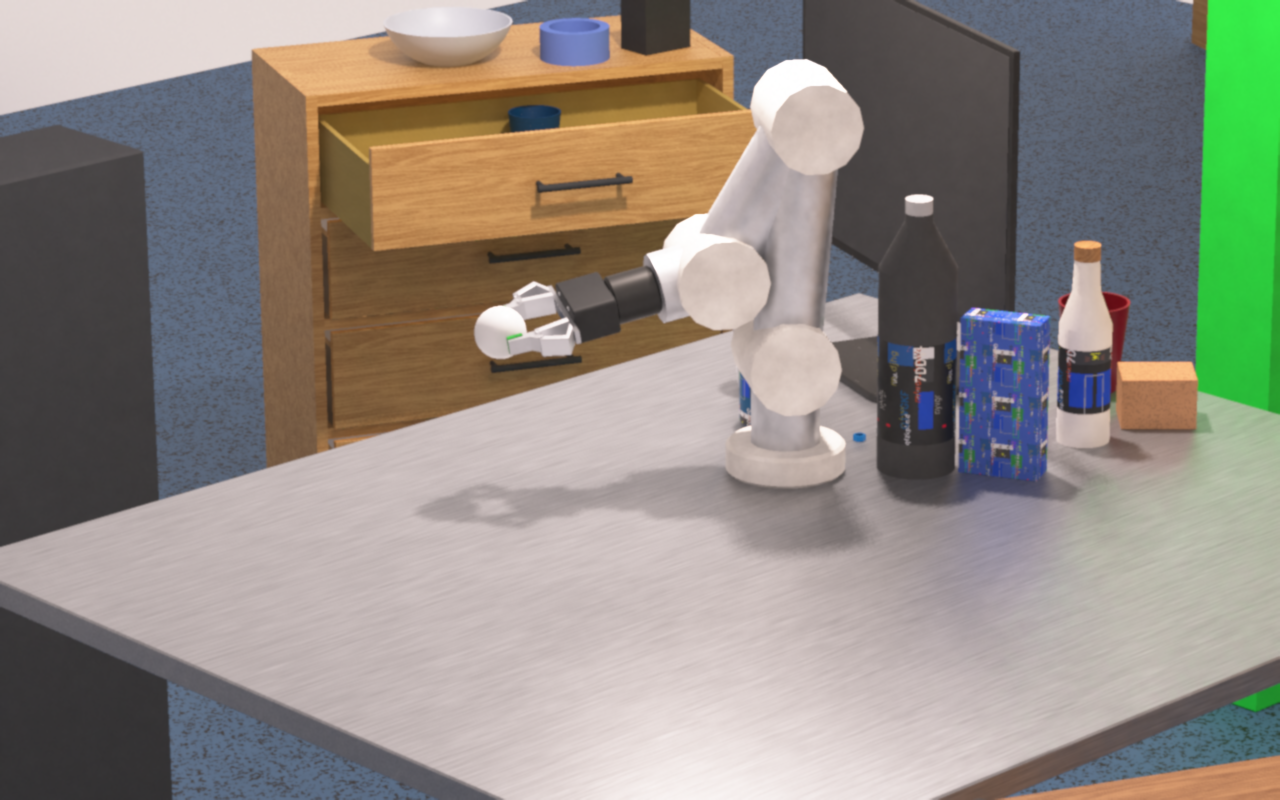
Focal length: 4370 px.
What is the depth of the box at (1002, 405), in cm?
495.3
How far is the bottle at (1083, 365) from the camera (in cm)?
502.8
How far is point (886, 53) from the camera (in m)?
5.128
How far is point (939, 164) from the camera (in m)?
5.032
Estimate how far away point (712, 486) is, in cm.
482.5
